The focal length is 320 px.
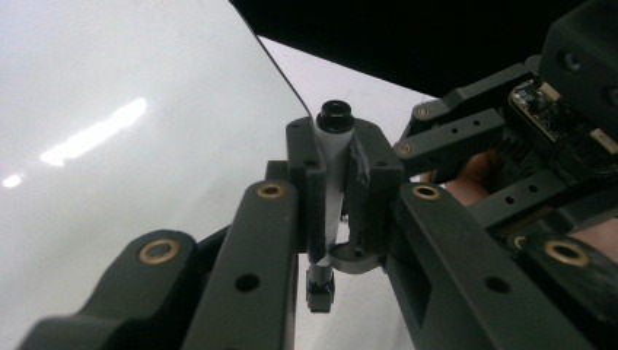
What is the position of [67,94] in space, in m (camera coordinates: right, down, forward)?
(-0.128, -0.043, 0.166)

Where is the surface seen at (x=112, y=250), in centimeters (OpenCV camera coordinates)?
(-10.1, 3.8, 16.1)

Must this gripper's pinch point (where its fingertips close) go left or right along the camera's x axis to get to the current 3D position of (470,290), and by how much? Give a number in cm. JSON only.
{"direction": "right", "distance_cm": 2.1}

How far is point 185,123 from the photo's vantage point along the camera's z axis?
210mm

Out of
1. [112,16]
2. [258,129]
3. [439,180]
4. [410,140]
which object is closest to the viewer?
[410,140]

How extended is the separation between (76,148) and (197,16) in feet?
0.451

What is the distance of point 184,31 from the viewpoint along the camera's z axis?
229mm

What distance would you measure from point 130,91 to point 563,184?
0.732 ft

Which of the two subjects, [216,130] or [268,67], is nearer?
[216,130]

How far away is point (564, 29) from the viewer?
108 mm

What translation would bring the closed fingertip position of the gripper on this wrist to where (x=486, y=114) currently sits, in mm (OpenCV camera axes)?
(74, -22, 32)

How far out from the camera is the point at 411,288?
76 mm

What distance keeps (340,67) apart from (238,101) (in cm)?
27.4

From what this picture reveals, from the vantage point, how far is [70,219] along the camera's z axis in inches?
5.99

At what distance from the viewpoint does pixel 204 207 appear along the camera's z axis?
0.203 meters

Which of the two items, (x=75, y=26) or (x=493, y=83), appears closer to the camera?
(x=493, y=83)

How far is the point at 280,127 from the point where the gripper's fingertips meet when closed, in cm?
17.1

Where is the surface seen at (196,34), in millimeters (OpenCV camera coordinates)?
(-85, -106, 236)

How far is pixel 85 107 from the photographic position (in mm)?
170

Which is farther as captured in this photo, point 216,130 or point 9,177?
point 216,130

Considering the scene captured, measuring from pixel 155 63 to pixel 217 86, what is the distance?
0.045 metres

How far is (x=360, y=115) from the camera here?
0.402 metres

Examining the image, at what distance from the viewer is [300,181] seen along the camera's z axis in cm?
8.4

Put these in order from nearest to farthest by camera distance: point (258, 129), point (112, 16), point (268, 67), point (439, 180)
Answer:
point (439, 180), point (112, 16), point (258, 129), point (268, 67)

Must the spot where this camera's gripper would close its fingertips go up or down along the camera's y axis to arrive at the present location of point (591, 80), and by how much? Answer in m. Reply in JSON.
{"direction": "up", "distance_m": 0.028}

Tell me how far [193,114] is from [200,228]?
0.078m

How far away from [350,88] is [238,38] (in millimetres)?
214
